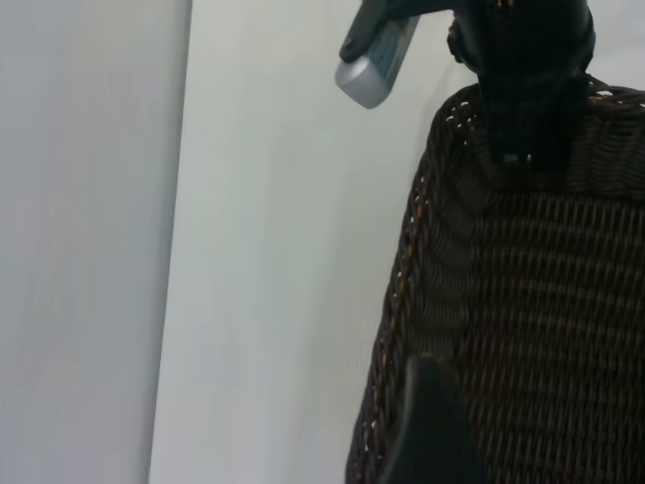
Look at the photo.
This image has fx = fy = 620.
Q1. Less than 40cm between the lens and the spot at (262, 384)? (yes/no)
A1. No.

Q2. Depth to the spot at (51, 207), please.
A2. 53.1cm.

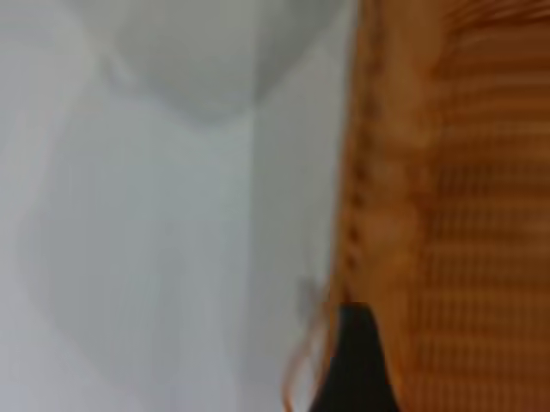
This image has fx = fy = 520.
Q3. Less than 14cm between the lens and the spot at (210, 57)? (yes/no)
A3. No.

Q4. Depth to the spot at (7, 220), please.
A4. 36.1cm.

